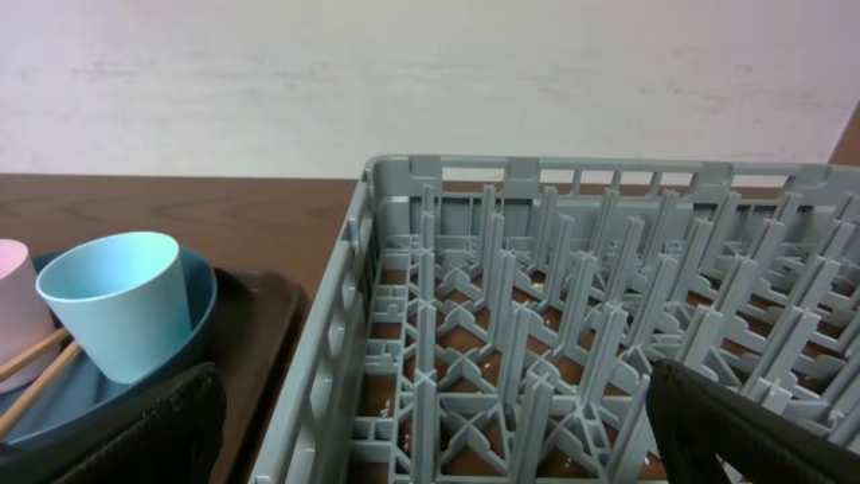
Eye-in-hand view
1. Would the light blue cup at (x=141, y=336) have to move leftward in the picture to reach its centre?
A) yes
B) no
B) no
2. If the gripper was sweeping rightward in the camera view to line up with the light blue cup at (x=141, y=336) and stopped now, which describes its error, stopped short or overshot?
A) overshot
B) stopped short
A) overshot
